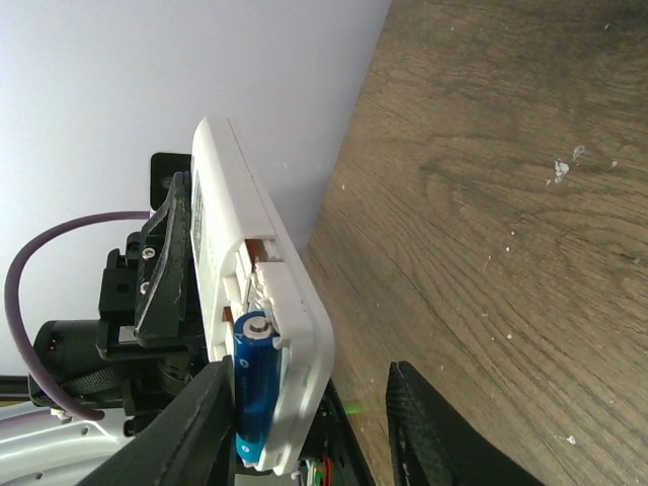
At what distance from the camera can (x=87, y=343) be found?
250mm

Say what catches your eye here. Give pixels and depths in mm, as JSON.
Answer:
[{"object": "remote control", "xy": [294, 324], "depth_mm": 75}]

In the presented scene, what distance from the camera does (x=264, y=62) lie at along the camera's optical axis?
545 mm

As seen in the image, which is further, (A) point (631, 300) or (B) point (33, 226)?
(B) point (33, 226)

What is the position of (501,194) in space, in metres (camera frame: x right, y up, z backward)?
(0.135, 0.036, -0.296)

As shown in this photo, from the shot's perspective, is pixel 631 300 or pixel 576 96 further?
pixel 576 96

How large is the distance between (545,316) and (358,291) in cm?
23.9

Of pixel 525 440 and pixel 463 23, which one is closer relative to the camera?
pixel 525 440

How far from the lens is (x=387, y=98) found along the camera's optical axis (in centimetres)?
47.3

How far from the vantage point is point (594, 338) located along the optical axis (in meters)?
0.22

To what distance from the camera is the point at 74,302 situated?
63.8cm

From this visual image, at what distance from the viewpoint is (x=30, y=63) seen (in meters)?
0.47

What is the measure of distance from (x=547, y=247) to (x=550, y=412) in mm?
102

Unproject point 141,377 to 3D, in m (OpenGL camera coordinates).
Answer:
(-0.120, -0.089, -0.260)

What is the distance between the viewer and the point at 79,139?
1.724 feet

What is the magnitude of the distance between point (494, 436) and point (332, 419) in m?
0.23

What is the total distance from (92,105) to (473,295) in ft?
1.69

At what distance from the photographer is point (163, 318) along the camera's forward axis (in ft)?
0.61
